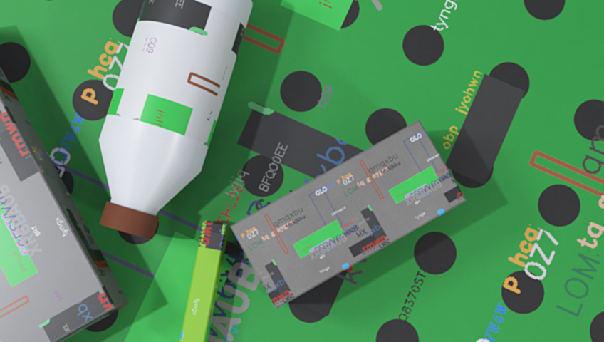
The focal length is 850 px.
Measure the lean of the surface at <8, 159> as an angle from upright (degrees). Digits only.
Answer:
90
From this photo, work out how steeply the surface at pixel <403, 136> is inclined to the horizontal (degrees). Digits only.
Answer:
0
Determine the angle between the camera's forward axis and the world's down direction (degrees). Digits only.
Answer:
6
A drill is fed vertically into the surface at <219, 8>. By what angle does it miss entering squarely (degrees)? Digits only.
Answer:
34
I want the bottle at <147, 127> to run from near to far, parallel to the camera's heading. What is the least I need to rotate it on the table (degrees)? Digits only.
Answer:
18
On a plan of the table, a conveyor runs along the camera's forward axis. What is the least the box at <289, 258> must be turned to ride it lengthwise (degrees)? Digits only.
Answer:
62
